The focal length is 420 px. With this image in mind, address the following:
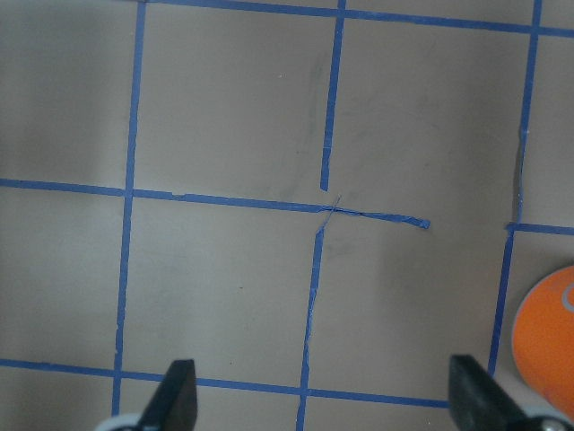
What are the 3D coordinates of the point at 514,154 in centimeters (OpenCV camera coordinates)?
(27.6, -7.6, 50.8)

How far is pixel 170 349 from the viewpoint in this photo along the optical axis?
538 mm

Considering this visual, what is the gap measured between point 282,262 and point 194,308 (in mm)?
127

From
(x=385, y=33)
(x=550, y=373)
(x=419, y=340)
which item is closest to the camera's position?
(x=550, y=373)

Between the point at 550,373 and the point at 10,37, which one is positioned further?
the point at 10,37

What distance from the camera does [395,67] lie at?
50.2 centimetres

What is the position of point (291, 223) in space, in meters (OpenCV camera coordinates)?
(0.005, 0.008, 0.521)

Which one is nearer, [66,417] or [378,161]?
[378,161]

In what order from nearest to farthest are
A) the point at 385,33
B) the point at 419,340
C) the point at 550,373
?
the point at 550,373 → the point at 385,33 → the point at 419,340

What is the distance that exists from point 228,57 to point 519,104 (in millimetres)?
357

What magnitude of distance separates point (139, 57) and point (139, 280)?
0.907 feet

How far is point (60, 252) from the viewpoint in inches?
20.88

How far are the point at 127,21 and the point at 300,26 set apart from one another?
21.0 cm

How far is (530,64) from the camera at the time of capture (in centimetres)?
49.8

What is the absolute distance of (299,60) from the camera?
504mm

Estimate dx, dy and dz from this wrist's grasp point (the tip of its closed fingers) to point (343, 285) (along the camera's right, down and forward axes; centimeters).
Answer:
(5.8, 2.9, 36.6)

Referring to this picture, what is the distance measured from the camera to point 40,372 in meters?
0.545

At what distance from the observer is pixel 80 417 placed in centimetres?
54.9

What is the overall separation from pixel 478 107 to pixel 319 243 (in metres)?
0.254

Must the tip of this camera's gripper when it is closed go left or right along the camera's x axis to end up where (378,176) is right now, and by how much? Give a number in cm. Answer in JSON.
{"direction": "right", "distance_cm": 10.0}

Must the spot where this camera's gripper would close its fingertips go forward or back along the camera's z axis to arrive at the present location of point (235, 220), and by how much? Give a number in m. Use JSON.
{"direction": "forward", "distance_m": 0.362}

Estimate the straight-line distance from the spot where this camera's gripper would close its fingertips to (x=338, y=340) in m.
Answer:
0.389

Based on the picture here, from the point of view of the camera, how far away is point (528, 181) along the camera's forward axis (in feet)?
1.673

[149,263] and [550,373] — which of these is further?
[149,263]

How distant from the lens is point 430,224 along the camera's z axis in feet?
1.698

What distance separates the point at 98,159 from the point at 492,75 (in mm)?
493

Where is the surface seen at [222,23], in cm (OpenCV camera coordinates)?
(-7.9, -23.3, 50.2)
